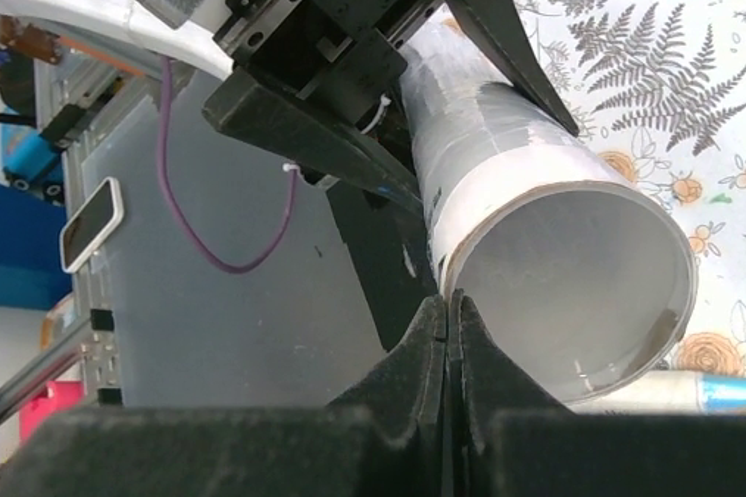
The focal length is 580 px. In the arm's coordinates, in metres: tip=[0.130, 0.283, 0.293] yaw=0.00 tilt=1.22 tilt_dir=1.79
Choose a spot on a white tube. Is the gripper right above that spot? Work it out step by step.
White tube: pixel (577, 271)
Going straight down, the gripper lands at: (504, 323)
Error right in the image ≈ 0.021 m
Error up in the image ≈ 0.015 m
Image right, in the arm's axes = (cos(yaw), sin(yaw)) = (cos(0.00), sin(0.00)) = (1.000, 0.000)
Image up, in the arm's axes = (-sin(yaw), cos(yaw)) = (0.000, 1.000)
Move = error right × image right + error up × image up = 0.021 × (1.000, 0.000) + 0.015 × (0.000, 1.000) = (0.021, 0.015) m
Goal = tip + move = (0.130, 0.283) + (0.021, 0.015) = (0.151, 0.298) m
Distance to move = √(0.021² + 0.015²) = 0.026 m
Lined up (within 0.02 m)? 0.026 ≥ 0.02, so no
